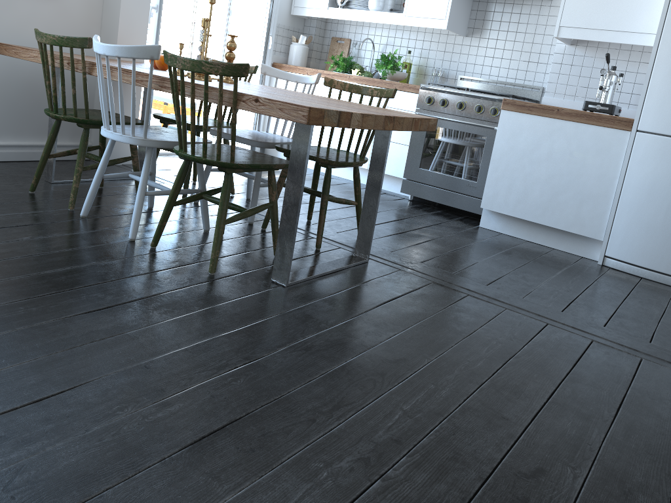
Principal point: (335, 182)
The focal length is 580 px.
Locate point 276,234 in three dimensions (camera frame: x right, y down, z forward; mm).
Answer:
(-263, 228, 2558)

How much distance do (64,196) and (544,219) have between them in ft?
9.19

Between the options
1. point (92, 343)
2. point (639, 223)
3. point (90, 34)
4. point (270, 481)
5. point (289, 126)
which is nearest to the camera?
point (270, 481)

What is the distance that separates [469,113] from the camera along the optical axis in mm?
4070

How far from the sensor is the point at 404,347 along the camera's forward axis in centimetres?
190

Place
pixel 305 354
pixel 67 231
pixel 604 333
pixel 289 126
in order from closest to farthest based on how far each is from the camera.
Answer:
pixel 305 354, pixel 604 333, pixel 67 231, pixel 289 126

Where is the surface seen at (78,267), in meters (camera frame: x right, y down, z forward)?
(-0.94, 0.31, 2.11)

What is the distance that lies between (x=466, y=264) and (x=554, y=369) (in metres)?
1.08

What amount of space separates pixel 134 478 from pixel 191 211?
2.07 metres

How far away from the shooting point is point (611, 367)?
2.02 metres

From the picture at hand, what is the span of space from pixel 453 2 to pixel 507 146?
1351 millimetres

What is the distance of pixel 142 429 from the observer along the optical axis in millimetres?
1273

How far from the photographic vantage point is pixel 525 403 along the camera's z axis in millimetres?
1673

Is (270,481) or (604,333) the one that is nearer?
(270,481)

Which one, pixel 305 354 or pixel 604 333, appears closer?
pixel 305 354

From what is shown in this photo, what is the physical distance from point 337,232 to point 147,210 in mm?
1010

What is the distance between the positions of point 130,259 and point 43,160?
1.05 meters

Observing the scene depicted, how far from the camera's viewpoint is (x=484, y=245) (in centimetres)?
345

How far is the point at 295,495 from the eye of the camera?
1155 mm

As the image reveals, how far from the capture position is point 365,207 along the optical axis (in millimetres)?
2738

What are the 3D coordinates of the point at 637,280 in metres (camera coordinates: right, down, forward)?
(1.69, 0.55, 3.23)

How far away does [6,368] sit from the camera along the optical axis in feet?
4.66
